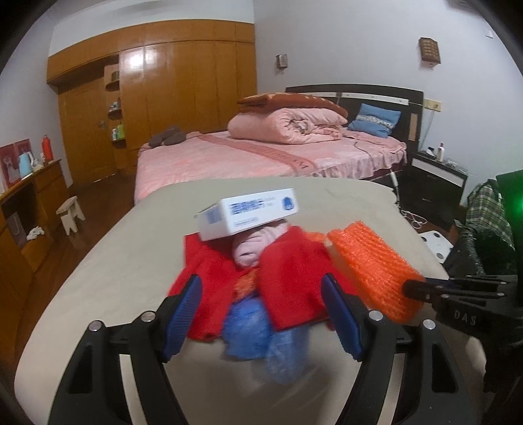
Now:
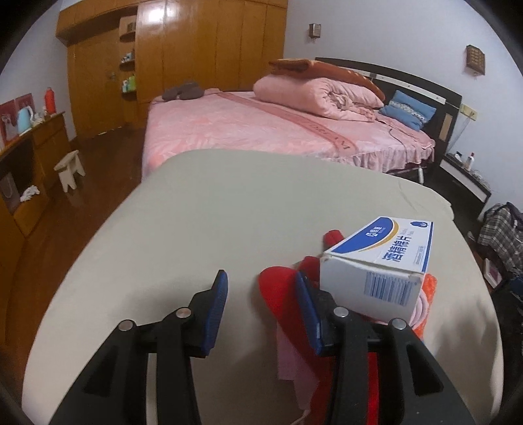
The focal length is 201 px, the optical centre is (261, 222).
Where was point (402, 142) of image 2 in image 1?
[367, 151]
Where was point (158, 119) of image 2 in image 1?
[146, 164]
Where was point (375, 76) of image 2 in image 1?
[341, 95]
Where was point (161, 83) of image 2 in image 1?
[148, 130]
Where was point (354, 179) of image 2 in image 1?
[281, 186]
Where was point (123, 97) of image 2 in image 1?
[113, 145]
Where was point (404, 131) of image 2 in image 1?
[371, 141]
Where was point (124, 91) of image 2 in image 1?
[114, 139]
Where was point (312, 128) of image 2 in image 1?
[274, 156]
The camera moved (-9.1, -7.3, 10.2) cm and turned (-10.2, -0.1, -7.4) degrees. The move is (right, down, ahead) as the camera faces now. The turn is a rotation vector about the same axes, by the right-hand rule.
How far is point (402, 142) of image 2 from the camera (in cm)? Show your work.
In image 1: (367, 151)
Lens distortion: too large to triangulate
Depth ≈ 90.5 cm
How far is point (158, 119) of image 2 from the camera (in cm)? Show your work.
In image 1: (146, 164)
Lens distortion: too large to triangulate
Depth ≈ 75.7 cm
